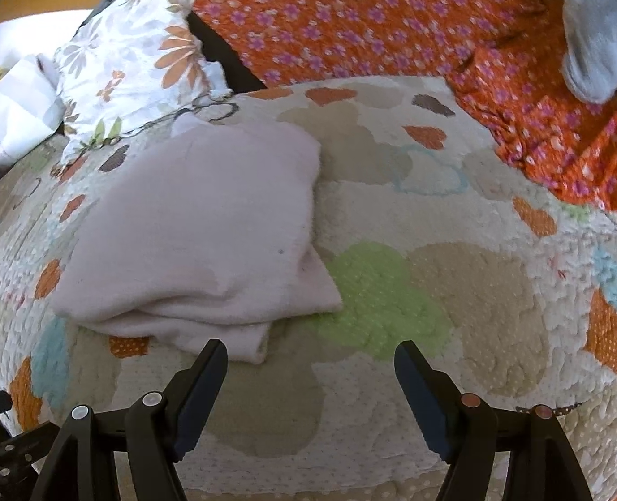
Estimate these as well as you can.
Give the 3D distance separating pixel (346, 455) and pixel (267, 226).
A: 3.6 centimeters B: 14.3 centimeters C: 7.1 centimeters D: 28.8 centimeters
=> B
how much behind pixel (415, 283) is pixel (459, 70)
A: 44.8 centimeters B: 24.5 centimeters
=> B
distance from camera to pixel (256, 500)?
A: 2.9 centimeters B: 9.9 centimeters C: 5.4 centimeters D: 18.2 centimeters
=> B
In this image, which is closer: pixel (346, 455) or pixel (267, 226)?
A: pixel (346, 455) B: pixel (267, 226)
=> A
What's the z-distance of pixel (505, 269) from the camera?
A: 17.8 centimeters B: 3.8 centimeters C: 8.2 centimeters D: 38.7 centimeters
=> A
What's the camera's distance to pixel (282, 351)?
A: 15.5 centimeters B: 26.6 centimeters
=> A
